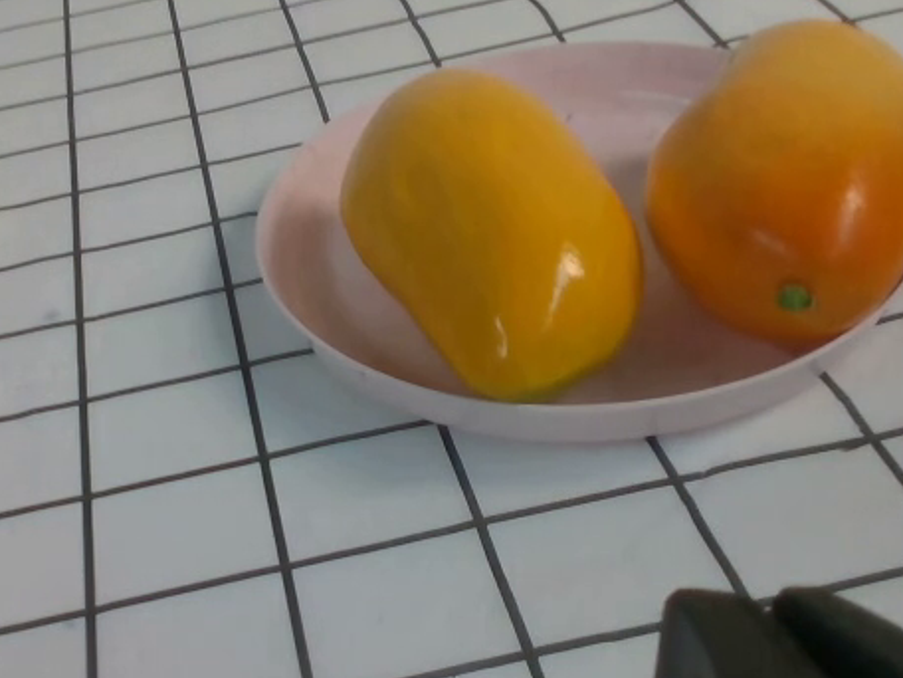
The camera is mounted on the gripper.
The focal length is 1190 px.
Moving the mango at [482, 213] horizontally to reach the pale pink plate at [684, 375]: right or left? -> Right.
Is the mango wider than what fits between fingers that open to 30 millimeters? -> Yes.
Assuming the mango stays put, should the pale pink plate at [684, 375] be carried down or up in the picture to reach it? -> Up.
